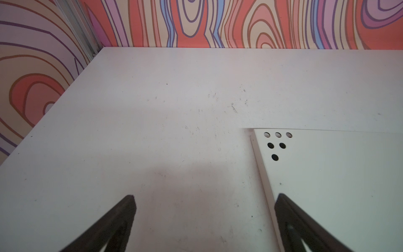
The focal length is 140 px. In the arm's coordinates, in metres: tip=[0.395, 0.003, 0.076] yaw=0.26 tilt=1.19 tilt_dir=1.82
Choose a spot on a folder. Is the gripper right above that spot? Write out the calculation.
Folder: at (338, 174)
Going straight down, the gripper lands at: (199, 223)
Offset right in the image ≈ 0.153 m
Offset up in the image ≈ 0.038 m
Image right, in the arm's axes = (cos(yaw), sin(yaw)) = (cos(0.26), sin(0.26)) = (0.966, 0.257)
Image up, in the arm's axes = (-sin(yaw), cos(yaw)) = (-0.257, 0.966)
Move = offset right × image right + offset up × image up = 0.153 × (0.966, 0.257) + 0.038 × (-0.257, 0.966) = (0.138, 0.076) m
New position = tip + move = (0.395, 0.003) + (0.138, 0.076) = (0.533, 0.079) m
Length of the move = √(0.138² + 0.076²) = 0.158 m
Lined up (within 0.02 m)? 0.158 ≥ 0.02, so no
